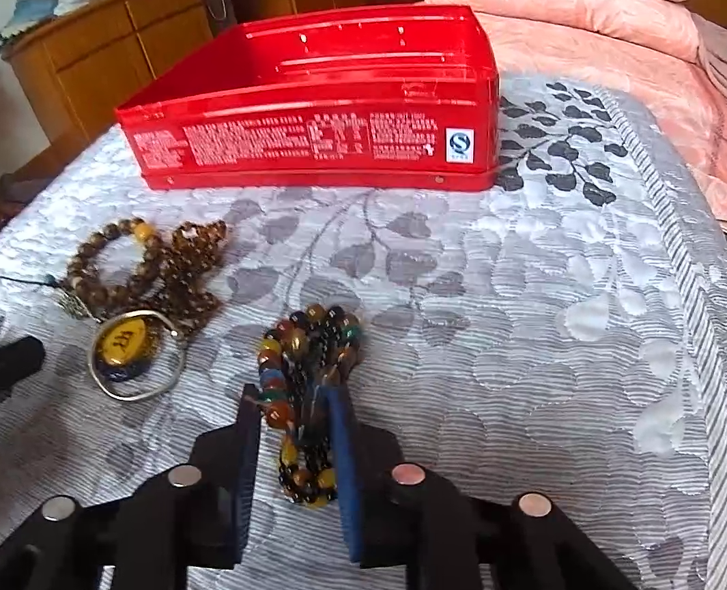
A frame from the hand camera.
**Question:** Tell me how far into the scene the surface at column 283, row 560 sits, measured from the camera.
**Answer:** 11.5 centimeters

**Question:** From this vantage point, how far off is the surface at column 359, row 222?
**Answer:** 22.4 centimeters

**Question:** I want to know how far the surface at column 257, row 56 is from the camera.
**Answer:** 39.3 centimeters

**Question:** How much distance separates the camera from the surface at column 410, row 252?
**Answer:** 20.6 centimeters

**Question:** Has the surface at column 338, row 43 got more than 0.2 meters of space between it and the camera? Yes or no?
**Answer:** yes

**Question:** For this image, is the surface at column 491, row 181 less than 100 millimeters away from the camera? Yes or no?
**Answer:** no

